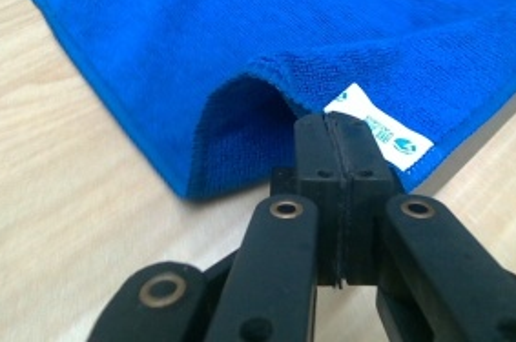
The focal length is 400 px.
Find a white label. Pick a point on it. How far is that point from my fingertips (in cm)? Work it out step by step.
Where the fingertips would meet: pixel (322, 146), depth ≈ 11.2 cm
White label: pixel (403, 146), depth ≈ 12.8 cm
Forward = object depth - fingertip depth = 12.8 - 11.2 = 1.6 cm
Right of the fingertips ≈ 2.8 cm
Down from the fingertips ≈ 0.1 cm
Distance = sqrt(forward^2 + right^2 + down^2) = sqrt(1.6^2 + 2.8^2 + 0.1^2) = 3.2 cm
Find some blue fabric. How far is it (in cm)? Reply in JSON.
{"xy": [230, 10], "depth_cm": 20.0}
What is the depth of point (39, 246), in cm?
13.8
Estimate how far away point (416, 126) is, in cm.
13.8
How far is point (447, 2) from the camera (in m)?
0.206
